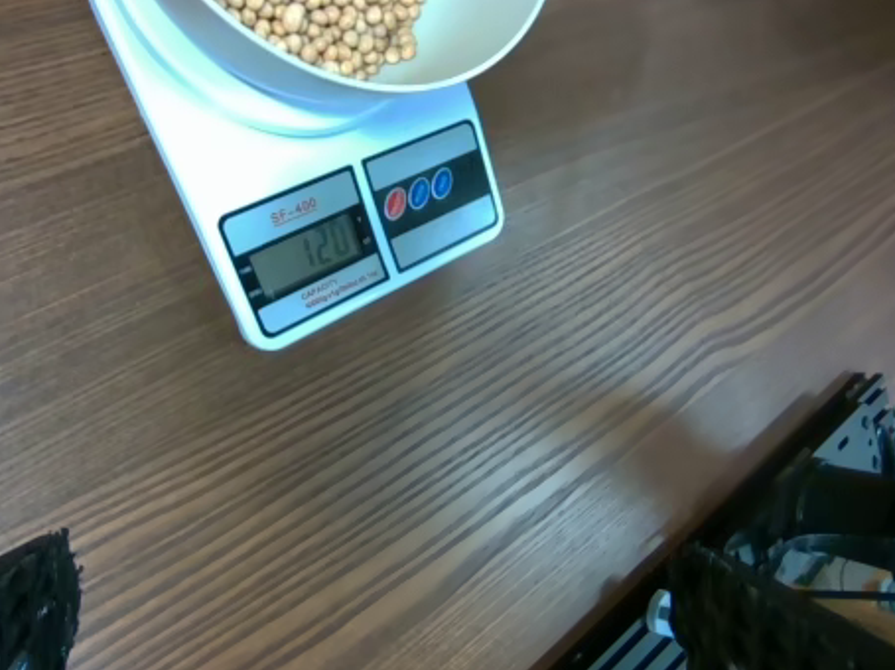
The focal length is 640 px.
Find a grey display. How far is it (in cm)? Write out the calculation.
Location: (320, 249)
Edges: (259, 278), (356, 230)
Apparent size = sqrt((356 - 259)**2 + (278 - 230)**2) = 108 px
Actual size ~ 5.0 cm
Distance = focal length * actual size / apparent size = 640 * 5.0 / 108 = 29.6 cm
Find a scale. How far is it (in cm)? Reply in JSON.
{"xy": [338, 196], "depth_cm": 28.3}
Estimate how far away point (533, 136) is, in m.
0.362
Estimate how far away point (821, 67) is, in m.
0.502
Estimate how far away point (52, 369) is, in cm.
24.9
